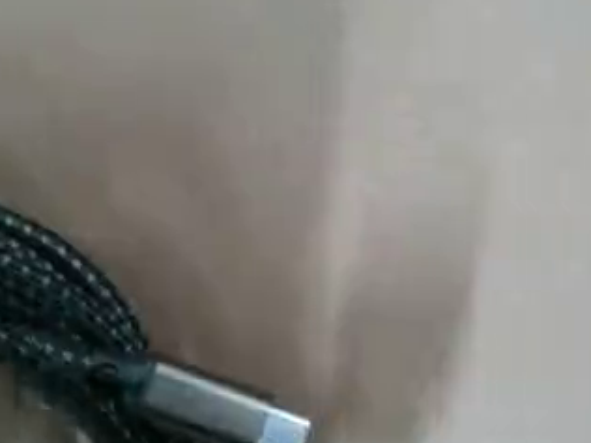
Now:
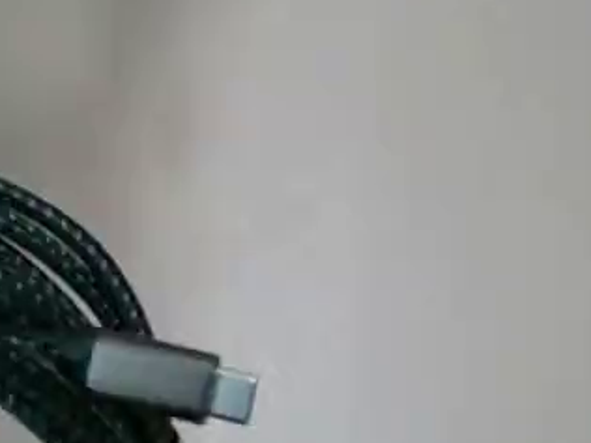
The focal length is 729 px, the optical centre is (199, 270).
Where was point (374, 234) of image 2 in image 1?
out of view
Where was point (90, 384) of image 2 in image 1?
moved
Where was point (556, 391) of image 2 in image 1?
out of view
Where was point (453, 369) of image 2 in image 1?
out of view
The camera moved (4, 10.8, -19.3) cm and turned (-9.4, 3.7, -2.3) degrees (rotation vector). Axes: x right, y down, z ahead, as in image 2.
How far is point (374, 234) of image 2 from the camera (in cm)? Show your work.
Match in image 1: out of view, so can't triangulate
Depth ≈ 37.0 cm
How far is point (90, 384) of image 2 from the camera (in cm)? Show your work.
Match in image 1: it moved, so can't triangulate
Depth ≈ 12.6 cm
